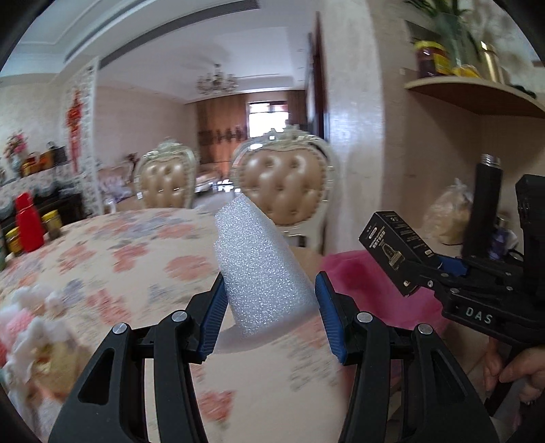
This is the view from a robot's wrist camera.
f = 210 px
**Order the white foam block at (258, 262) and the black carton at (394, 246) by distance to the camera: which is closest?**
The white foam block.

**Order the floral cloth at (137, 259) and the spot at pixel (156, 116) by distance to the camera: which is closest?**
The floral cloth at (137, 259).

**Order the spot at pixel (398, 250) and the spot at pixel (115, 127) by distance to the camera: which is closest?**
The spot at pixel (398, 250).

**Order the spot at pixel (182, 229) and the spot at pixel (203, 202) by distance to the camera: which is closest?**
The spot at pixel (182, 229).

